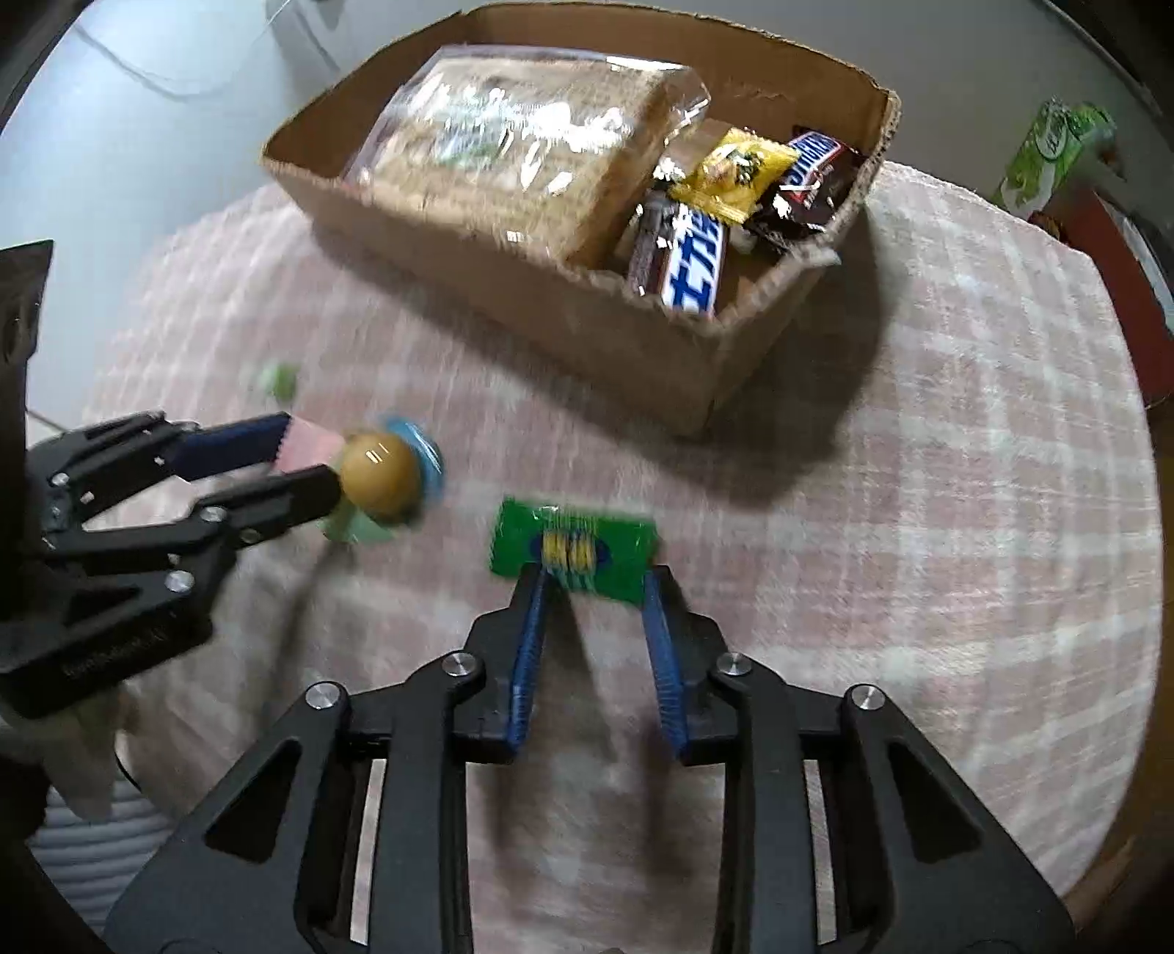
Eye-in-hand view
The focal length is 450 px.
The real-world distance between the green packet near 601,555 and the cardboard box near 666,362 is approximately 5.7 cm.
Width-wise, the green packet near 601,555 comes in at 2.2 cm.
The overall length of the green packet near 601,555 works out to 4.7 cm.
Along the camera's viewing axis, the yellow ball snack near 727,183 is 12.1 cm out.
